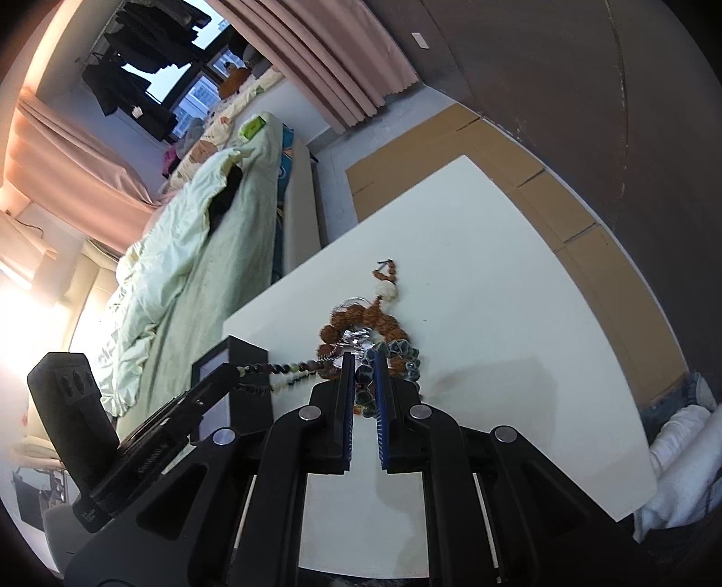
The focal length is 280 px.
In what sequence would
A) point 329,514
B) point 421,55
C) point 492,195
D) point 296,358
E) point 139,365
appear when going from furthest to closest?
point 421,55
point 139,365
point 296,358
point 492,195
point 329,514

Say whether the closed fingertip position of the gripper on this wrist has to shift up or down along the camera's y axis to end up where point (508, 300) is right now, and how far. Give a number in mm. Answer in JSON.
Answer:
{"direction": "up", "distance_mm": 28}

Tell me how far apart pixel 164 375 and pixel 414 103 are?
5.585 ft

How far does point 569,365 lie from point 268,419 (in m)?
0.293

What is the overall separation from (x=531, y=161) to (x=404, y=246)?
2.587 ft

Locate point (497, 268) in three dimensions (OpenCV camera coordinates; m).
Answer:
(0.111, -0.017, 0.209)

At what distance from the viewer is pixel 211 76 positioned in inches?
67.20

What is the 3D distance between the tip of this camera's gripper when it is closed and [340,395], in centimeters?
3.7

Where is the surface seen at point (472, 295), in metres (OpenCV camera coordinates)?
(0.090, 0.005, 0.214)

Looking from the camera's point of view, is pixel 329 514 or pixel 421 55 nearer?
pixel 329 514

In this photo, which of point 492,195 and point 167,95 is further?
point 167,95

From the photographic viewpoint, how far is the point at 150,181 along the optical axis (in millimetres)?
1757

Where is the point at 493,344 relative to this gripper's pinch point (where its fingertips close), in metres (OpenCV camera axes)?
(0.096, 0.004, 0.057)

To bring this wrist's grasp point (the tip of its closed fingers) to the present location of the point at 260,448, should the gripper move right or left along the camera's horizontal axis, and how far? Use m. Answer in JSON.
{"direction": "left", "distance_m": 0.031}

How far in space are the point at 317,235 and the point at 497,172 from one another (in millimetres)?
691

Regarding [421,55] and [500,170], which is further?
[421,55]

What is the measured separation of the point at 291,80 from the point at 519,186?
130.5 centimetres

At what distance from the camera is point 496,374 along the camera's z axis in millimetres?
176

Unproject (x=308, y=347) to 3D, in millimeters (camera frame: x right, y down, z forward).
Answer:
(-59, 64, 299)

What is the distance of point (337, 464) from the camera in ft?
0.217

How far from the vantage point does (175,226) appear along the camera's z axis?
108.4 centimetres

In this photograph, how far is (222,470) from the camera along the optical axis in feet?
0.178

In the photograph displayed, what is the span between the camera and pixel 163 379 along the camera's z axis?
54.0cm

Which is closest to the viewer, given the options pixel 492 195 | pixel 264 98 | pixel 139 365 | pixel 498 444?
pixel 498 444

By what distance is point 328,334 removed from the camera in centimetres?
26.6

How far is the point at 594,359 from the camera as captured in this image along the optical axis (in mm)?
132

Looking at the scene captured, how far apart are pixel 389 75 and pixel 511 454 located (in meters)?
1.758
